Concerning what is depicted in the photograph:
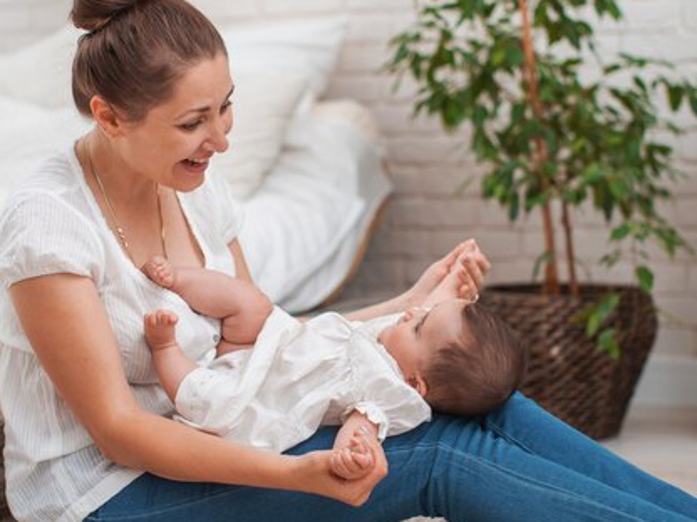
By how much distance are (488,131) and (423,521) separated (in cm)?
154

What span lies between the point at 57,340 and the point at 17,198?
214mm

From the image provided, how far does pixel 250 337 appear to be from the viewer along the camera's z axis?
1.79 m

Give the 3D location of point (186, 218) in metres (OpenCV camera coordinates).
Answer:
(-0.24, -0.06, 1.89)

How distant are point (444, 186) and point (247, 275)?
141 cm

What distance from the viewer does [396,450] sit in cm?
160

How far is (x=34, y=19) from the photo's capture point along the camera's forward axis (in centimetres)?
375

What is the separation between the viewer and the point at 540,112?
8.83ft

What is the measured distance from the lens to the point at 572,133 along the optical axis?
2.78 m

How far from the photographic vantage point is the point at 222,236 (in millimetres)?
1950

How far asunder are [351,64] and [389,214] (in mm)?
421

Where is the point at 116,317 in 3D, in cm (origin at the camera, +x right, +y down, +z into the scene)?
(-31, 8, 168)

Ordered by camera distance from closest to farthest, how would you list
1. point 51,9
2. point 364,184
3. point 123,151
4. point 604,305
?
point 123,151 < point 604,305 < point 364,184 < point 51,9

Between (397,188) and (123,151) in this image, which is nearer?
(123,151)

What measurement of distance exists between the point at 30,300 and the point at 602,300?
138 cm

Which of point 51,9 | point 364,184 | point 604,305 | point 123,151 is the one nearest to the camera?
point 123,151

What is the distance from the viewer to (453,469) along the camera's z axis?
158 centimetres

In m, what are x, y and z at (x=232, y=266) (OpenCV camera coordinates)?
(-0.18, 0.01, 1.92)

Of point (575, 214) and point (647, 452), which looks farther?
point (575, 214)

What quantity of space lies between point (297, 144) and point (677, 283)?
1.00m

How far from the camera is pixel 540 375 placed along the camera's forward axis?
2656mm

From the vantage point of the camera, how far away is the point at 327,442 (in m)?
1.62

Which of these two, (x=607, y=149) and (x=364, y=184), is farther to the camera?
(x=364, y=184)
